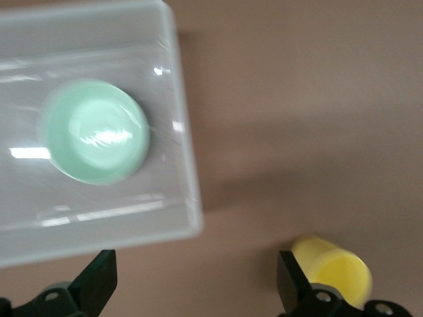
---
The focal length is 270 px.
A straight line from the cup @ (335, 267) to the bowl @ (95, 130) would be 362 millimetres long.
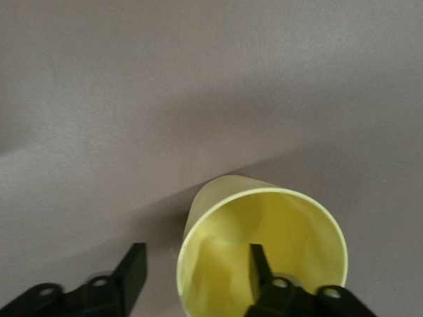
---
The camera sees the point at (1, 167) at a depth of 175 millimetres.
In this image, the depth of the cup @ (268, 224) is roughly 185 millimetres.
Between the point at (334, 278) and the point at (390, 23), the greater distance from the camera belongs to the point at (390, 23).
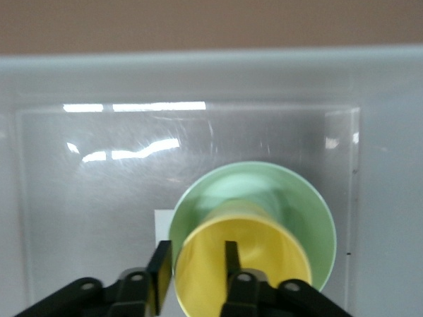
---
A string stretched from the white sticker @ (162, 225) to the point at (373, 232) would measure 183 millimetres.
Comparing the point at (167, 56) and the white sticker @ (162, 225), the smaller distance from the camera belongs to the point at (167, 56).
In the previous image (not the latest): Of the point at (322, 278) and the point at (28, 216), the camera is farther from the point at (28, 216).
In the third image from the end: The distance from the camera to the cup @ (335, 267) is 348 millimetres.
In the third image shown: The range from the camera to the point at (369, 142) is 228 millimetres.
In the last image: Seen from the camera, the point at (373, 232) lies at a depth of 232 millimetres.
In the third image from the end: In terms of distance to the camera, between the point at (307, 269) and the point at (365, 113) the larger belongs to the point at (365, 113).
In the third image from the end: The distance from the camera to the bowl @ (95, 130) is 362 millimetres.
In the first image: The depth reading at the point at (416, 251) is 414 millimetres.
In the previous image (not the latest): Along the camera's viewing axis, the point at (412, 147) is 207 millimetres out.
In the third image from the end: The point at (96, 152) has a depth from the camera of 365 millimetres.
